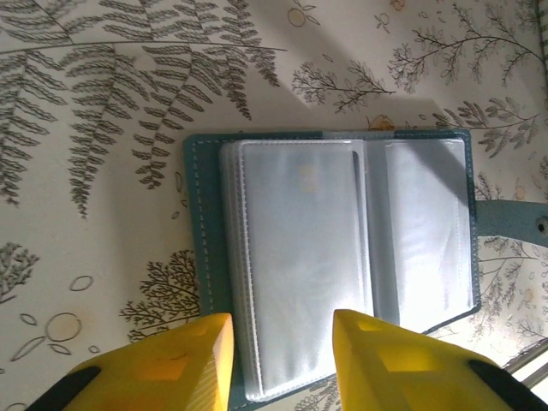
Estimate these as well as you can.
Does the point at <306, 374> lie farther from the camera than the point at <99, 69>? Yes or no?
yes
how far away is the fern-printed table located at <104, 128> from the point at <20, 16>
About 38 mm apart.
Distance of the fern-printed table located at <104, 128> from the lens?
It's roughly 107 mm from the lens.
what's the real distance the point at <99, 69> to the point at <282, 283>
The distance is about 95 mm.
